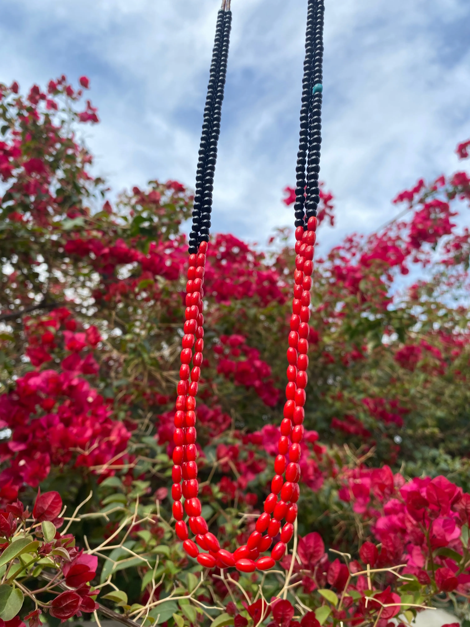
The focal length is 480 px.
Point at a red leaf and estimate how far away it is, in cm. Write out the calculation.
Pixel: (311, 549)
Edges: (308, 567), (314, 531)
Size in the image = √((314 - 308)² + (567 - 531)²) = 36 px
Real size ≈ 3.0 cm
Depth = focal length × real size / size in the image = 480 × 3.0 / 36 = 40.0 cm
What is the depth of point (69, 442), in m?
0.47
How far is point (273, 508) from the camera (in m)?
0.35
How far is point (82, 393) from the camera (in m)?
0.55
